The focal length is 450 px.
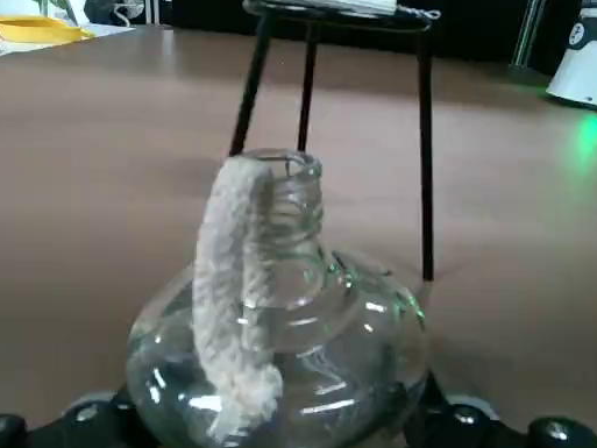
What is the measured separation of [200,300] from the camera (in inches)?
4.00

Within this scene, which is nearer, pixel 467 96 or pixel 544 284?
pixel 544 284

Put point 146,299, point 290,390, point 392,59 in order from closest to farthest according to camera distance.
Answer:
1. point 290,390
2. point 146,299
3. point 392,59

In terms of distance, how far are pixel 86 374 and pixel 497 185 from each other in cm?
33.7

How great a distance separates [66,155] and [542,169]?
425 mm

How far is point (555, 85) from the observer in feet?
2.685

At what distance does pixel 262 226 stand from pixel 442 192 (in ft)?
0.905

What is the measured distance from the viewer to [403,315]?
0.124 metres

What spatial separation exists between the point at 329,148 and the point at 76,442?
36.1 cm

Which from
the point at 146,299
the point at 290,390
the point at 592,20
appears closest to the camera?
the point at 290,390

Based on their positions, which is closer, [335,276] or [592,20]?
[335,276]

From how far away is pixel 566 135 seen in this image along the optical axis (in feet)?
1.869

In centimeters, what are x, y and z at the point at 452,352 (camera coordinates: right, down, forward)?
(6.5, 5.4, 18.9)

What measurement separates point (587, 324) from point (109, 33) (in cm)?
116.6

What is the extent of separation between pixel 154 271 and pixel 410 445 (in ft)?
0.504

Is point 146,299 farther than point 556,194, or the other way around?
point 556,194

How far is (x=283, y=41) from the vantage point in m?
1.274

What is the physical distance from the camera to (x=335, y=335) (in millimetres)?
110

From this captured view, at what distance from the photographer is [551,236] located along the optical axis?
0.978ft

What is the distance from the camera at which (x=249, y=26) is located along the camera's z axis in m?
1.279

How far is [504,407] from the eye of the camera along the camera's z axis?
0.539 feet

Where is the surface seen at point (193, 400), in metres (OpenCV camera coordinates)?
(-0.023, 0.039, 0.103)

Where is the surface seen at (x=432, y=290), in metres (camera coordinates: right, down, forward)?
(0.068, 0.034, 0.229)
